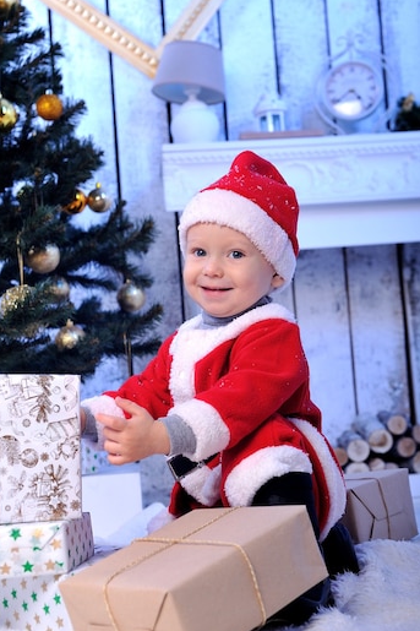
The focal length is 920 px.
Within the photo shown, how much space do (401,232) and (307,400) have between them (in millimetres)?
1425

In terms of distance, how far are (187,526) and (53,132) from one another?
1310 millimetres

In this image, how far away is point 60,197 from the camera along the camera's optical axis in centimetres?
219

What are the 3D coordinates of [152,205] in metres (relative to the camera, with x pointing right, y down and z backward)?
(-0.18, -0.35, -2.92)

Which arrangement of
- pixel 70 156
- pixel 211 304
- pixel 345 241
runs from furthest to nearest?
1. pixel 345 241
2. pixel 70 156
3. pixel 211 304

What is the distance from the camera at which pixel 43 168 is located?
7.00 feet

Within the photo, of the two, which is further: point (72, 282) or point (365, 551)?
point (72, 282)

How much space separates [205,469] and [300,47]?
6.60 ft

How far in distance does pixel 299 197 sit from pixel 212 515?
1569 mm

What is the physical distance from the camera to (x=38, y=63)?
220 cm

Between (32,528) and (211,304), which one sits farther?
(211,304)

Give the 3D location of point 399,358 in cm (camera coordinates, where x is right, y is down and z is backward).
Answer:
(62, 14, -301)

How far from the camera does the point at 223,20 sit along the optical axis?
2988 mm

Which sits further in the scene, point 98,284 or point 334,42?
point 334,42

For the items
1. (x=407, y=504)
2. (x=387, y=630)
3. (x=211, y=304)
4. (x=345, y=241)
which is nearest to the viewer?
(x=387, y=630)

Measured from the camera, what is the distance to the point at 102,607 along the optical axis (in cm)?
100

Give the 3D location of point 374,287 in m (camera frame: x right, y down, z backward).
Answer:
(0.54, -0.09, -3.01)

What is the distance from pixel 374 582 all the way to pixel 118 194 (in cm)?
188

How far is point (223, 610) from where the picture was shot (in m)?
0.98

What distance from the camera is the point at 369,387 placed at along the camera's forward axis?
9.82ft

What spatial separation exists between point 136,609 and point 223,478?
34 cm

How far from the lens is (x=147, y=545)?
110 centimetres

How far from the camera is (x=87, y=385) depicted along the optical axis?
282cm
